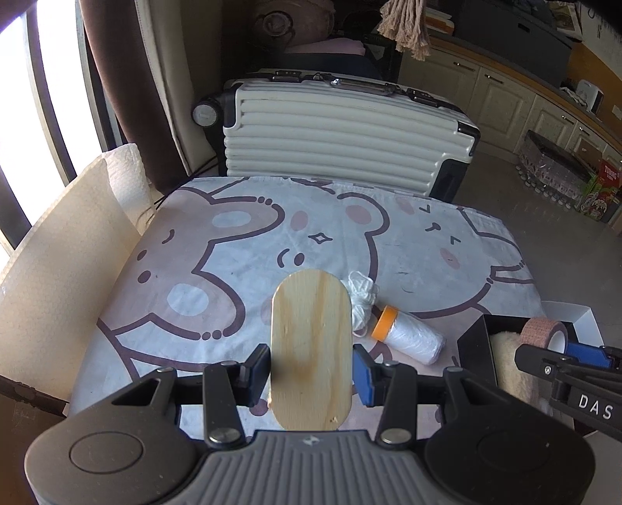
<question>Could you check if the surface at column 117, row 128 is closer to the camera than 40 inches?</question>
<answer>yes</answer>
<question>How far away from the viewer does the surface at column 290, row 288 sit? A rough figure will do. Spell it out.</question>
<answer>six inches</answer>
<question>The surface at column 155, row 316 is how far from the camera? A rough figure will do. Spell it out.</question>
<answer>fourteen inches</answer>
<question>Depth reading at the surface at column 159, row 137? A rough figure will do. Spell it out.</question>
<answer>seventeen inches</answer>
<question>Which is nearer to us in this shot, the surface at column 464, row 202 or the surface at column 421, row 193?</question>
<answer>the surface at column 421, row 193</answer>
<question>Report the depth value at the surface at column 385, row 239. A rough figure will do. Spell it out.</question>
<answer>eighteen inches</answer>
